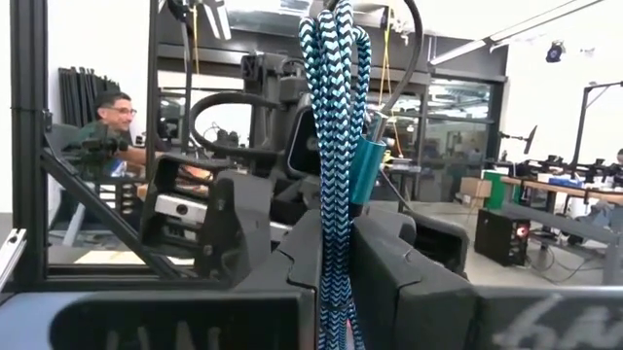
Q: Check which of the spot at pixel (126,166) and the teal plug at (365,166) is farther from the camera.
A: That would be the spot at pixel (126,166).
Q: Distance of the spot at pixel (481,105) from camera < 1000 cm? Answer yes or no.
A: yes
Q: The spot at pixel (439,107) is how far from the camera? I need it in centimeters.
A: Approximately 490.1 cm.
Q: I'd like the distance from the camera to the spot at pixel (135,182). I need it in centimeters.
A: I'd estimate 163.1 cm.
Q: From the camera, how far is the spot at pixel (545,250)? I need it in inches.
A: Roughly 124.4 in.
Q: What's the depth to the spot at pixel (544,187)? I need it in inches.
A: Close to 114.9 in.
